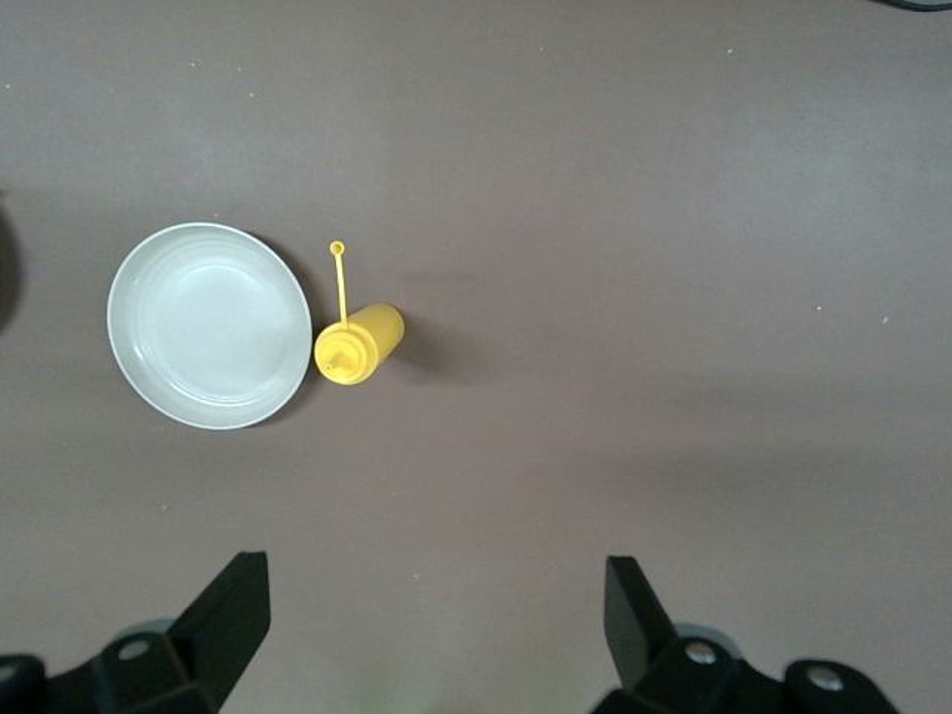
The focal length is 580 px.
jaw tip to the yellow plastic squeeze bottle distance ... 10.5 inches
